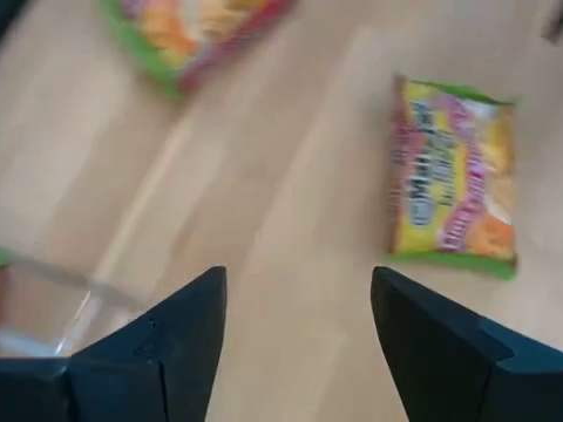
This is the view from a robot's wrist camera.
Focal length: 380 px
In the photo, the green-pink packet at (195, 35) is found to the left of the gripper.
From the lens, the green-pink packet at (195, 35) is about 29.1 cm away.
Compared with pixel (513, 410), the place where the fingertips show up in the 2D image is higher.
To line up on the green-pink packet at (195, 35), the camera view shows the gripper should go up.
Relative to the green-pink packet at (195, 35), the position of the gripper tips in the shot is lower.
